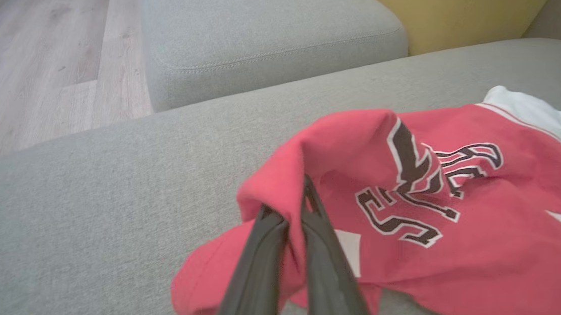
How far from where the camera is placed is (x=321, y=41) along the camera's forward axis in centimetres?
46.7

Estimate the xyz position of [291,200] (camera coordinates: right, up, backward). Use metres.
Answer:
(0.003, -0.014, -0.080)

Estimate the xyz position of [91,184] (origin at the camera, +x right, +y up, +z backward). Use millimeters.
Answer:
(-176, -25, -231)

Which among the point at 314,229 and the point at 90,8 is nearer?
the point at 314,229

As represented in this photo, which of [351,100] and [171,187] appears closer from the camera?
[171,187]

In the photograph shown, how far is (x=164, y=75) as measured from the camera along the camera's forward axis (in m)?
0.430

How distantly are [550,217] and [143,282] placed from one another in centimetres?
29.4

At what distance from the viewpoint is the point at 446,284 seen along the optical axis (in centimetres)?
14.4

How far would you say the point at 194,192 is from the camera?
0.217 m

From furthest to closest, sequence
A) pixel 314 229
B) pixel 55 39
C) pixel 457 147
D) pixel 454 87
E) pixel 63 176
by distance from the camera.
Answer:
pixel 55 39 > pixel 454 87 > pixel 63 176 > pixel 457 147 > pixel 314 229

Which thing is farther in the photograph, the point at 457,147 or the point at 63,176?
the point at 63,176

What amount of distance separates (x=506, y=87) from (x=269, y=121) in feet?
1.054

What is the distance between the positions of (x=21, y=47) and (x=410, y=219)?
1.715 metres

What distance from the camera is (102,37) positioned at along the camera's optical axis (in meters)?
1.172

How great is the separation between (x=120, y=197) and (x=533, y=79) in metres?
0.535

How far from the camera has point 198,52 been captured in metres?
0.427

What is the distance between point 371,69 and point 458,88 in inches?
4.58

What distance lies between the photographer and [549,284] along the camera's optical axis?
0.409 feet

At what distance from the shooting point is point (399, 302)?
0.521ft

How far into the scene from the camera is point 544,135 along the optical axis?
20.2cm

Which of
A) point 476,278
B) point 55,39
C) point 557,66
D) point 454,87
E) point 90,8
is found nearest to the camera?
point 476,278

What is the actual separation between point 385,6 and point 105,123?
2.974ft

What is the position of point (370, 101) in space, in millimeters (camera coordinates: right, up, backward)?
(108, 68, -291)
